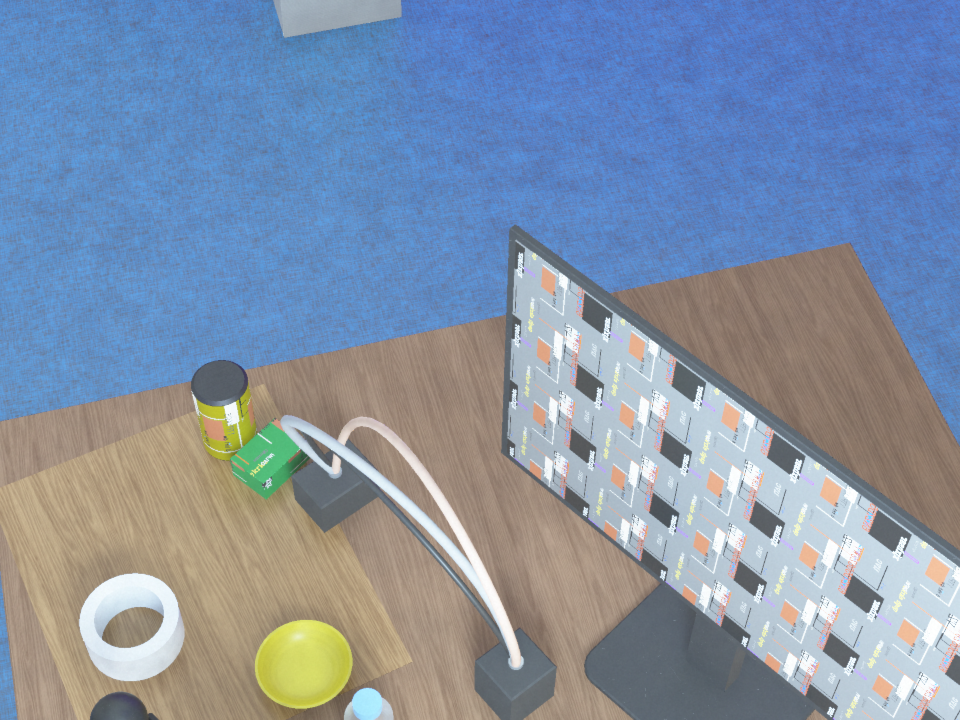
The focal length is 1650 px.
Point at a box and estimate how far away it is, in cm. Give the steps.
Position in the image: (268, 460)
Edge pixels: (250, 441), (286, 480)
Size in pixels = sqrt((286 - 250)^2 + (480 - 441)^2) = 53 px
Actual size: about 6.3 cm
Depth = focal length * actual size / size in pixels = 1650 * 6.3 / 53 = 196.1 cm
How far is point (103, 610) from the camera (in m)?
1.827
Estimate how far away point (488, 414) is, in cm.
202.6
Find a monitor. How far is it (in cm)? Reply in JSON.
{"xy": [720, 525], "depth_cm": 156.5}
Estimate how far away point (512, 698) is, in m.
1.720
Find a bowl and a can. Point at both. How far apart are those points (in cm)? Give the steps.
Bowl: pixel (303, 664), depth: about 181.7 cm
Can: pixel (223, 407), depth: about 188.8 cm
Gap across the image: about 29.8 cm
Depth gap = 188.8 - 181.7 = 7.1 cm
Distance = sqrt(gap across the image^2 + depth gap^2) = sqrt(29.8^2 + 7.1^2) = 30.6 cm
